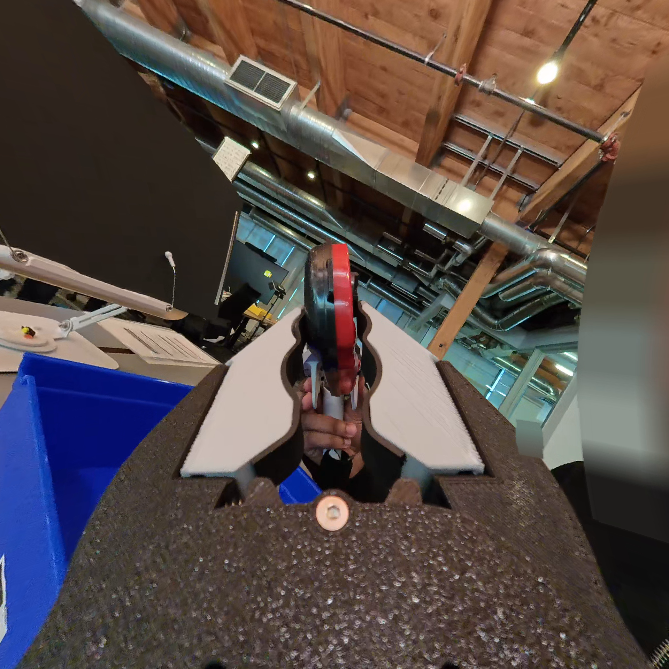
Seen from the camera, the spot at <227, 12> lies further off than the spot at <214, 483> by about 2.82 m.
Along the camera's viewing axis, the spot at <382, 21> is 2.34 m out.
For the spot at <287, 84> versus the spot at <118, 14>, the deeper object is the spot at <118, 14>.
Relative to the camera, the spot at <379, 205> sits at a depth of 4.31 m.
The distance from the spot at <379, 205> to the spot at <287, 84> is 2.02 m.
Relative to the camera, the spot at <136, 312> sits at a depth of 2.90 m.
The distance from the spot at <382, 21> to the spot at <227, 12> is 1.74 m.
